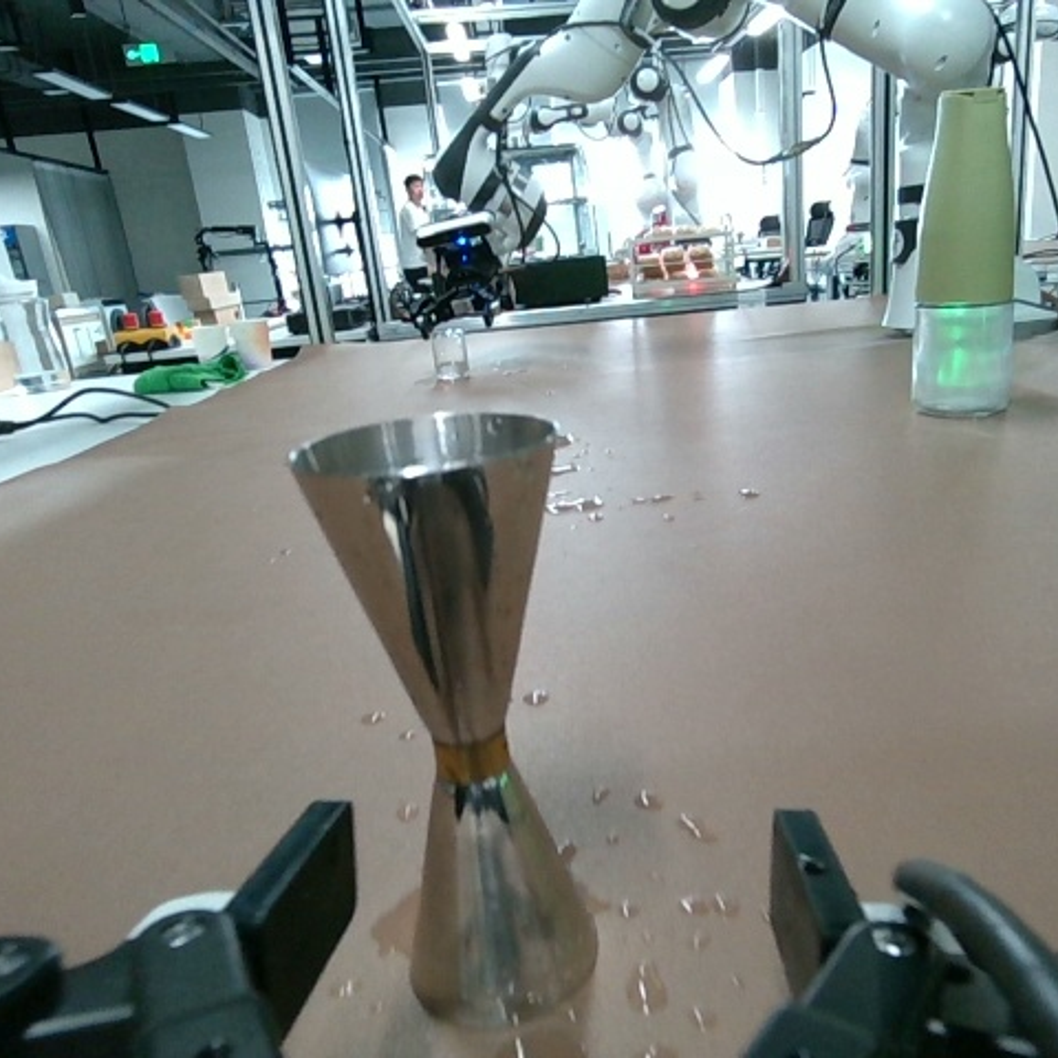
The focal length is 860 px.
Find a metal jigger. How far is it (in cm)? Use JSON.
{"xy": [428, 505], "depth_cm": 13.2}
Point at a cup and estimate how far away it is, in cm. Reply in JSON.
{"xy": [448, 340], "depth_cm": 114.6}
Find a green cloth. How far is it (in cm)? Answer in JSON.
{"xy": [170, 373], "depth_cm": 137.5}
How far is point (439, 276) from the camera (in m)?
1.20
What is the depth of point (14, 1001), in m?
0.10
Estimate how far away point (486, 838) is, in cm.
16.9
